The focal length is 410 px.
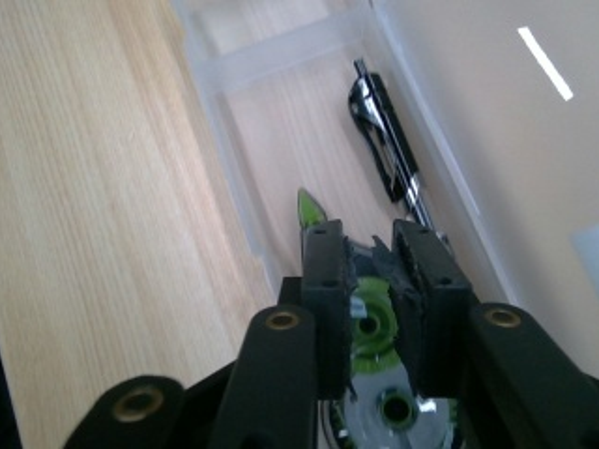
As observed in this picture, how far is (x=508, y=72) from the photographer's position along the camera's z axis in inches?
6.12

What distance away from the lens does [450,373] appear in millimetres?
76

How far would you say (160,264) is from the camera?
0.521 ft

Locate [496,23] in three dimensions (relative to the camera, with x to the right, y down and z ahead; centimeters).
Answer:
(8.1, -8.3, 16.0)

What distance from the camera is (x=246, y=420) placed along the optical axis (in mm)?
51

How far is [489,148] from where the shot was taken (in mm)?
150

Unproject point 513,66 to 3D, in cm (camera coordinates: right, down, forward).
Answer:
(8.6, -6.3, 15.6)

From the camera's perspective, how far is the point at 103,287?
16.0 cm

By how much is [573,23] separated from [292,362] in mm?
180

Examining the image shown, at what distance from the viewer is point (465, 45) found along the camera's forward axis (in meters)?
0.160

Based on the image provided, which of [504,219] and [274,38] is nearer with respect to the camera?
[504,219]

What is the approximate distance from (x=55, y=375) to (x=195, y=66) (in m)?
0.131

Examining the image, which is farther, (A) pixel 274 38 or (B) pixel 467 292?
(A) pixel 274 38

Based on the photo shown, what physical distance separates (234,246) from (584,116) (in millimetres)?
143

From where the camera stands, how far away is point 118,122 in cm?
17.3

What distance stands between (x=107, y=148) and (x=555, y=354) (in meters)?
0.170

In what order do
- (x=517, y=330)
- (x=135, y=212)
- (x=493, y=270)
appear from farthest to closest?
(x=135, y=212) > (x=493, y=270) > (x=517, y=330)
